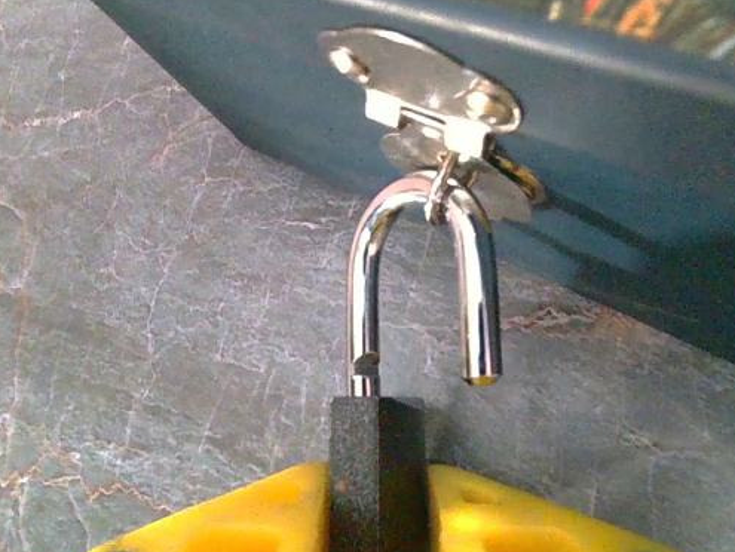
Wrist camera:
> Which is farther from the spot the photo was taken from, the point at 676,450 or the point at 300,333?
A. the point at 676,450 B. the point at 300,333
B. the point at 300,333
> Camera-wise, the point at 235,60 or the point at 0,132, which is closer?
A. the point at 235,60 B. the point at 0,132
A. the point at 235,60
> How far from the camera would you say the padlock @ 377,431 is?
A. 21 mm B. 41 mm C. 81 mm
C. 81 mm
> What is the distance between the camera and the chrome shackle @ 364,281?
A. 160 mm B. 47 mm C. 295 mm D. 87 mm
D. 87 mm
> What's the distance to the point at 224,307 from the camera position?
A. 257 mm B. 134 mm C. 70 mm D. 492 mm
B. 134 mm
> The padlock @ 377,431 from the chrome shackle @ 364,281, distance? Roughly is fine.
22 mm
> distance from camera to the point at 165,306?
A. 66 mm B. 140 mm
B. 140 mm
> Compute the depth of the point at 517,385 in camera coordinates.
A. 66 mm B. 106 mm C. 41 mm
B. 106 mm
